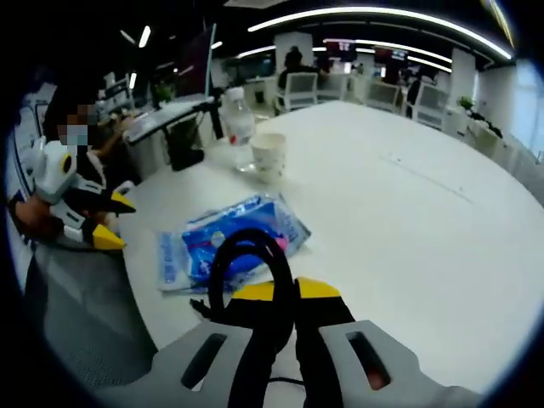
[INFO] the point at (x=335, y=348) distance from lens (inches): 1.6
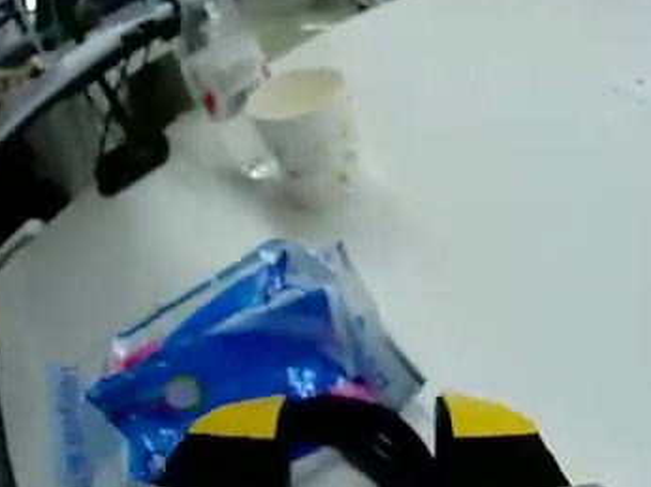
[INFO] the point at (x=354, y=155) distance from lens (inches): 10.2
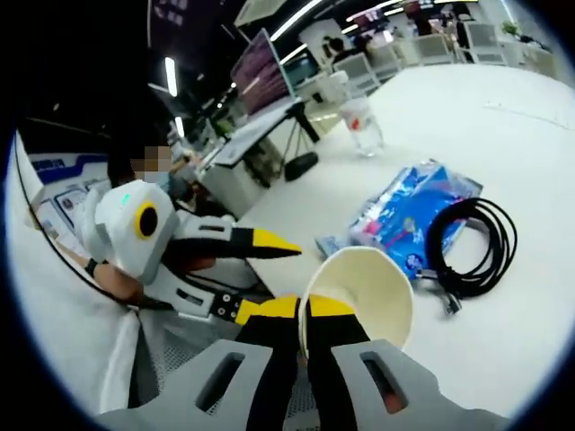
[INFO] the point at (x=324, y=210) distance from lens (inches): 12.6
